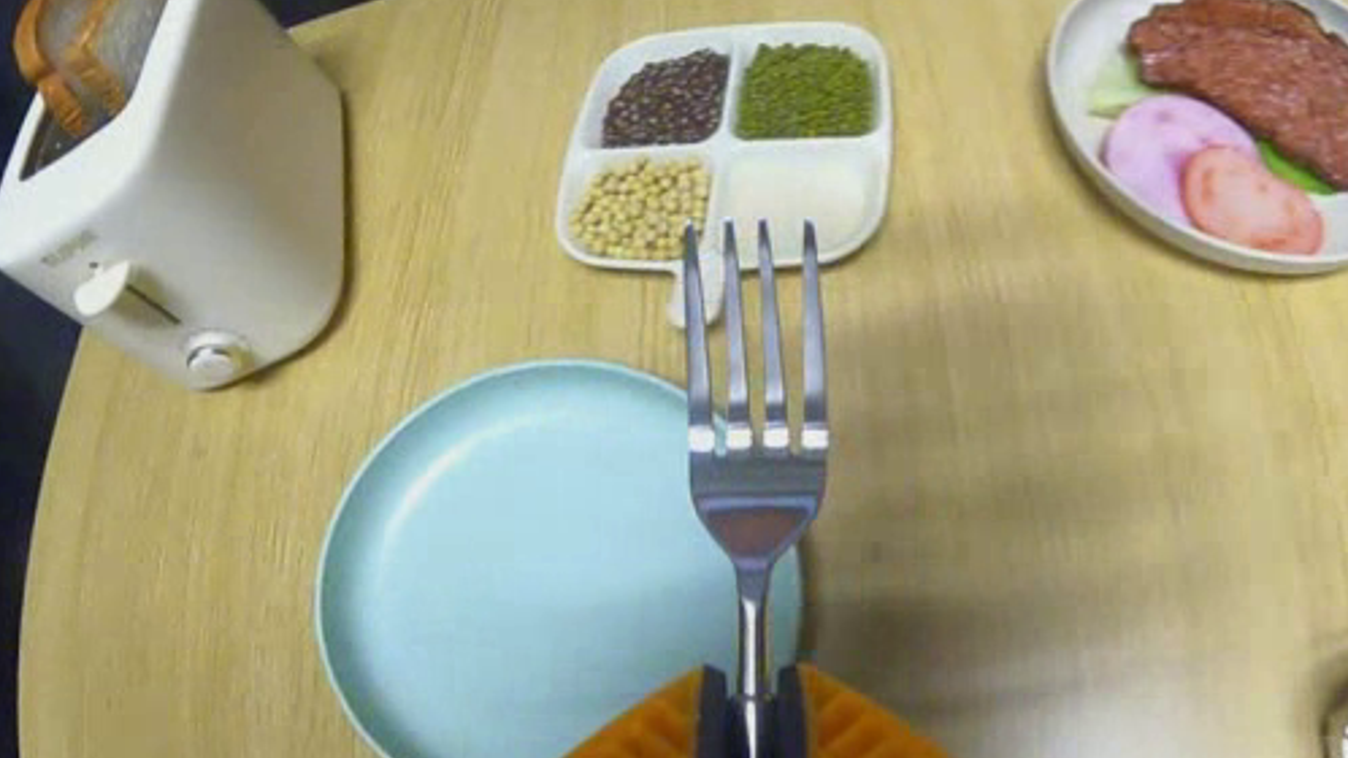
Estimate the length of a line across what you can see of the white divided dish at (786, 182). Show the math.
Actual size ≈ 16.3 cm
Opposite edges: (564, 161), (890, 134)
Size in the image = √((890 - 564)² + (161 - 134)²) = 327 px
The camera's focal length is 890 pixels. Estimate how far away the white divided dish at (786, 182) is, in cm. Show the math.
Distance = focal length · actual size / size in the image = 890 · 16.3 / 327 = 44.4 cm
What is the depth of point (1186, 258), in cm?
35.4
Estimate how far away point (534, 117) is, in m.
0.488
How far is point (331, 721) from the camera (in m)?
0.321
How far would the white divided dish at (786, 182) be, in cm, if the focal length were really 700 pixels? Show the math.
Distance = focal length · actual size / size in the image = 700 · 16.3 / 327 = 34.9 cm
